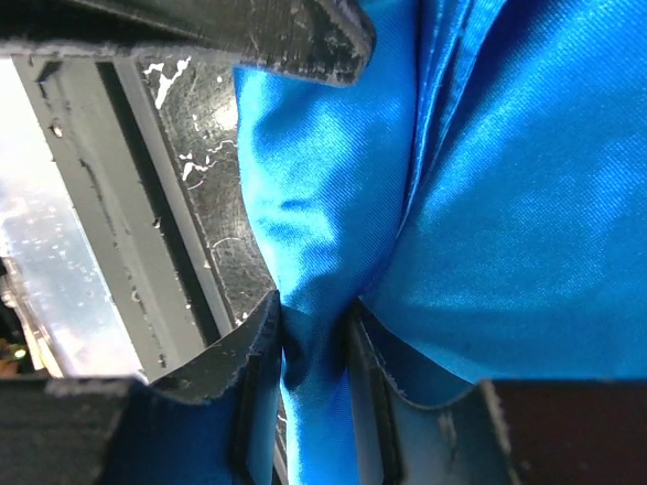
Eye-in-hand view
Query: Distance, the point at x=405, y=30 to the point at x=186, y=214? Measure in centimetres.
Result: Roughly 15.2 cm
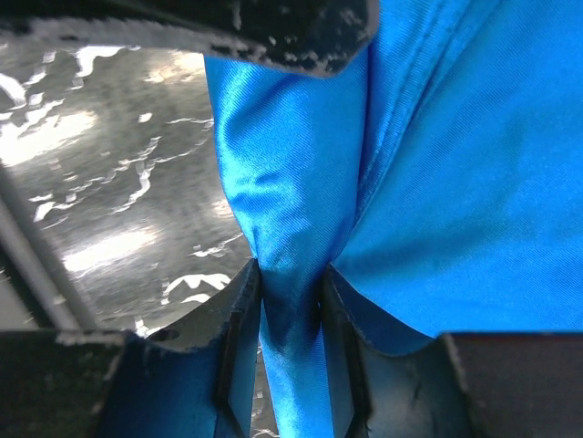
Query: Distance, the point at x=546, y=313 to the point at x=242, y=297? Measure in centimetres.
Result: Roughly 11.9 cm
